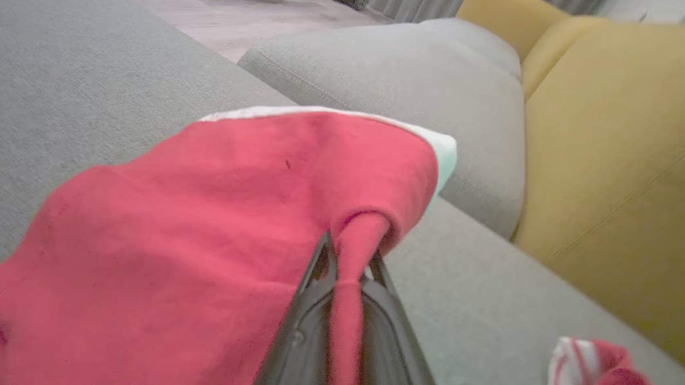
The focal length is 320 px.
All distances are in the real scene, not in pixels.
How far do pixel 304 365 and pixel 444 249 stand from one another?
0.721 feet

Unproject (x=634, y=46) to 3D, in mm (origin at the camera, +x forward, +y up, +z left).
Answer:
(606, 279, -556)

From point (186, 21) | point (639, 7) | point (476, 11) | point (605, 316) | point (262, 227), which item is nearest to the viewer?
point (262, 227)

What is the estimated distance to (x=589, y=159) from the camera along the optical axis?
1.546 ft

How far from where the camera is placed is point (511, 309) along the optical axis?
233mm

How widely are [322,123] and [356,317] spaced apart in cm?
8.0

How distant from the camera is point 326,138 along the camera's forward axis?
4.77 inches

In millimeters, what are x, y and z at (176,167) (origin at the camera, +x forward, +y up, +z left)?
(131, 10, 67)

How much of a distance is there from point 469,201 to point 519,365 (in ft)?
1.050

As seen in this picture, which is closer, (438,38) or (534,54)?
(438,38)

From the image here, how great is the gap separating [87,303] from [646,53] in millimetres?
782

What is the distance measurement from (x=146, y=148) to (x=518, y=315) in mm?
289

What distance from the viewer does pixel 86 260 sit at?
0.104 metres

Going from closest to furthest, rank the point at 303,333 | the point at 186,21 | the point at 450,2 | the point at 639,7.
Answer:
1. the point at 303,333
2. the point at 186,21
3. the point at 639,7
4. the point at 450,2

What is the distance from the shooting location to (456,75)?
79.6 cm

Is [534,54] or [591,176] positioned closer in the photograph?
[591,176]

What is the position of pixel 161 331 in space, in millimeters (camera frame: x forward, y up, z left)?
(84, -38, 49)

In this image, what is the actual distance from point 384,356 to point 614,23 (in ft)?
4.151

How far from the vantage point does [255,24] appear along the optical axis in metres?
1.692

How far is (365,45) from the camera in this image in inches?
27.35

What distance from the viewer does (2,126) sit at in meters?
0.187

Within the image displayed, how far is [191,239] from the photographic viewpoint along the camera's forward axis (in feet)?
0.332

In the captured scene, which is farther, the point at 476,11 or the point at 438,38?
the point at 476,11
